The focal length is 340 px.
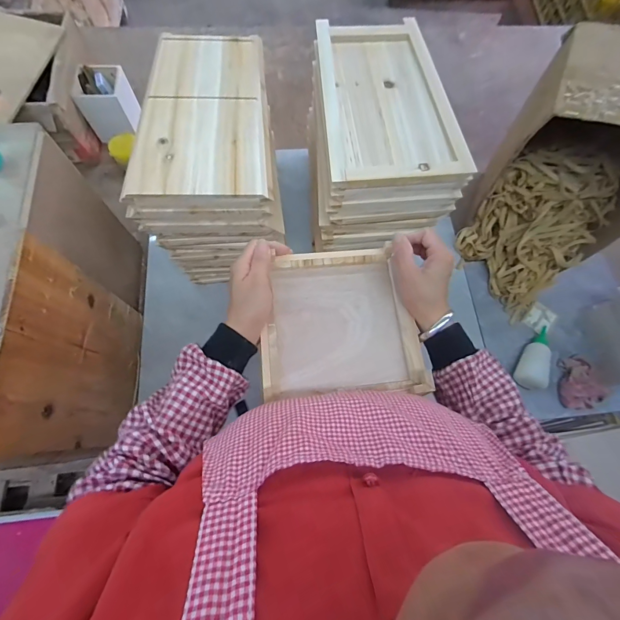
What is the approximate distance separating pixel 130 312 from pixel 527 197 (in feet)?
3.071

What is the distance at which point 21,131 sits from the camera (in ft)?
1.670

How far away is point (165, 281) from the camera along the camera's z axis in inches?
31.98

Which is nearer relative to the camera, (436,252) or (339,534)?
(339,534)

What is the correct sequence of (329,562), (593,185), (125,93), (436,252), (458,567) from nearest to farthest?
(458,567), (329,562), (436,252), (593,185), (125,93)

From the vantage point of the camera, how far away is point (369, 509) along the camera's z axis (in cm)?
20.5

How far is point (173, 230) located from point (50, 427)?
1.163ft

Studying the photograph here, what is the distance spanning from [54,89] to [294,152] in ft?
1.864

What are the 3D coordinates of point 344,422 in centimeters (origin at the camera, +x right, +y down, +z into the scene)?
(2.9, 9.4, 28.1)

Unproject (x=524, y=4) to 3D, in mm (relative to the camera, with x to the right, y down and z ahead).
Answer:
(1073, -1531, 1686)

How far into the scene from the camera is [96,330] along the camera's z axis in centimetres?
60.5

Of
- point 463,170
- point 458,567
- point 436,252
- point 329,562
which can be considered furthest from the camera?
point 463,170

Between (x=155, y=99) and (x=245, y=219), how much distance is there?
0.257 meters

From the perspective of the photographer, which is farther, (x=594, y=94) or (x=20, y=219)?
(x=594, y=94)

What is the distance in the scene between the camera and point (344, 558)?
0.178 metres

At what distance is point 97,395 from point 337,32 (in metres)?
0.806

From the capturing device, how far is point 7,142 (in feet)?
1.630

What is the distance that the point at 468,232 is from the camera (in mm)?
853

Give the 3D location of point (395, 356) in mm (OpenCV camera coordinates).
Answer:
(110, 60, 433)

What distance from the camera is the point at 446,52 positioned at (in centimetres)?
121.9

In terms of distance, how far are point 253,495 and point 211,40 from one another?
30.07 inches

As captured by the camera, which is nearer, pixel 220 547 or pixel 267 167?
pixel 220 547

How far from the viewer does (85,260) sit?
1.996 ft
